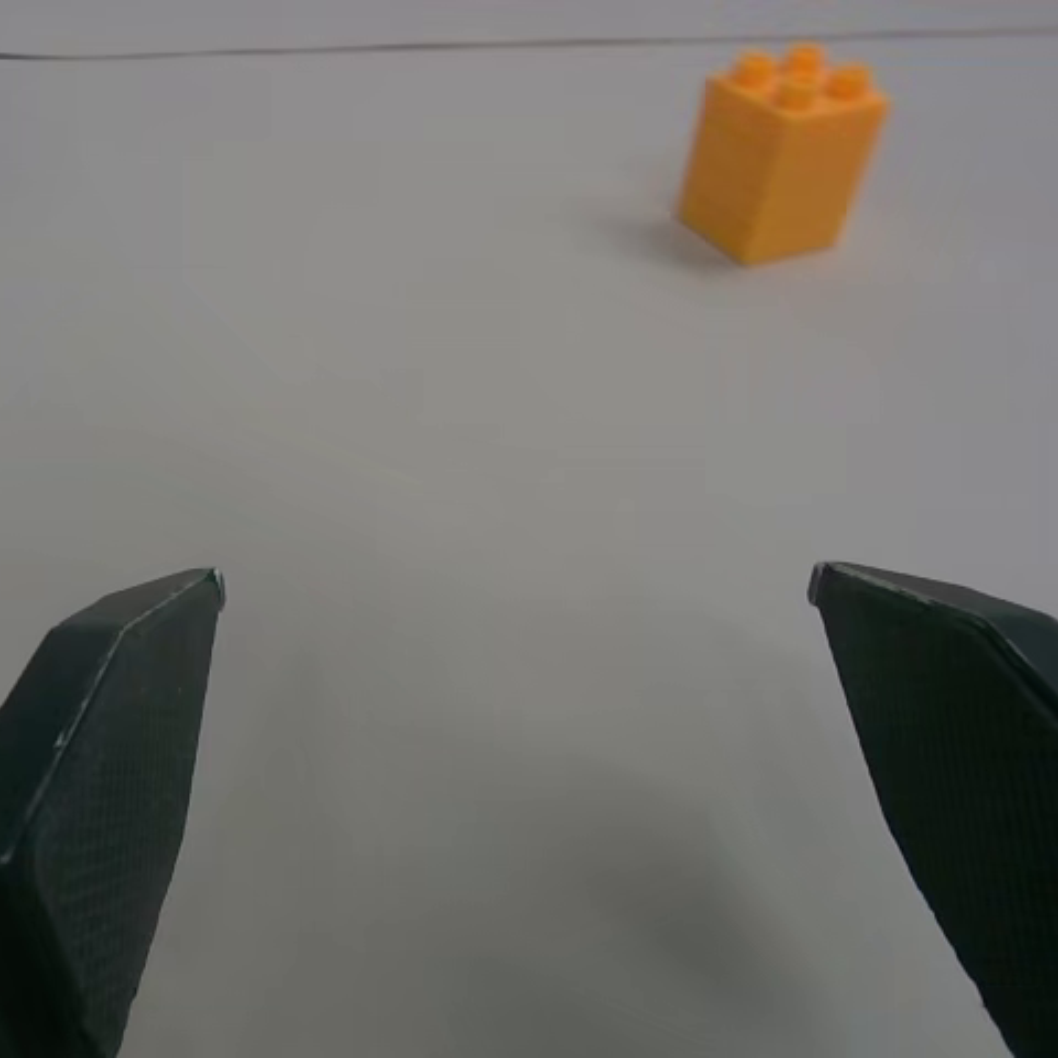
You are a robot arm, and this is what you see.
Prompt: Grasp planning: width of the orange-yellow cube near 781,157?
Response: Best guess: 4 centimeters.

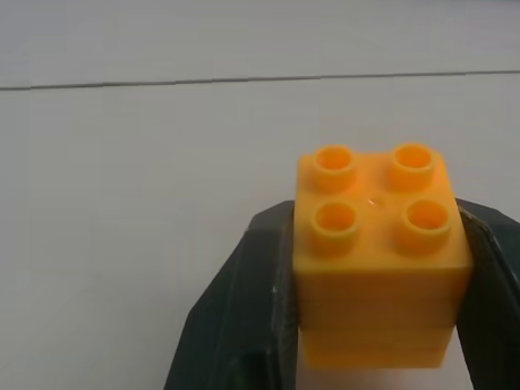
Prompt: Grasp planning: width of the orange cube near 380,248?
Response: Best guess: 3 centimeters.

